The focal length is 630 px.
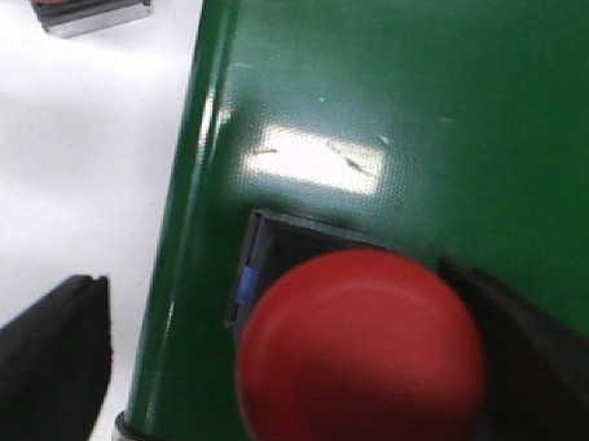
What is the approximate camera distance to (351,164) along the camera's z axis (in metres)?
0.172

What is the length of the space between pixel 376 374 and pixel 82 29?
169 mm

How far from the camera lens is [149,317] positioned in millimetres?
176

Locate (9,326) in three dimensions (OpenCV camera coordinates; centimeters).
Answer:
(-4.2, 1.6, 9.5)

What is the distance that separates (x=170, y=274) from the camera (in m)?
0.171

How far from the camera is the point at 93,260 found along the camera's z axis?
9.25 inches

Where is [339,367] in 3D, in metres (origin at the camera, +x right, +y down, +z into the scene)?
(0.007, 0.022, 0.100)

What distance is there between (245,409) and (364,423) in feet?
0.062

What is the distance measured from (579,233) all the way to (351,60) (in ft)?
0.263

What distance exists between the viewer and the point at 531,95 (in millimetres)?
175

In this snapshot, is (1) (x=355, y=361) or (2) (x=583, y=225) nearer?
(1) (x=355, y=361)

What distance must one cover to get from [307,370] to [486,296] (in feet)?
0.109

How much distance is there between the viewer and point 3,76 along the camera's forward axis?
0.730 feet

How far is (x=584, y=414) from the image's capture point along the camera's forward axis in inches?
3.13

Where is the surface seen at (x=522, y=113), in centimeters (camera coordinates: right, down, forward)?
(6.2, -3.0, 17.6)

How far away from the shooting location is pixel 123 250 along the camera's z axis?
236 mm

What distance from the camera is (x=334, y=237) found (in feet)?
0.437

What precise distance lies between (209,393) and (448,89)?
0.105 meters

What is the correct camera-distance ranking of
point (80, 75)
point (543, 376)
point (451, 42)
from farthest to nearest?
1. point (80, 75)
2. point (451, 42)
3. point (543, 376)

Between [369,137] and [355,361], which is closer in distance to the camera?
[355,361]

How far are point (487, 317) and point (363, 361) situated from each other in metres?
0.024

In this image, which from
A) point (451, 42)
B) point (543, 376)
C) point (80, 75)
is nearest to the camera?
point (543, 376)

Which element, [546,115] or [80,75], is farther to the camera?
[80,75]
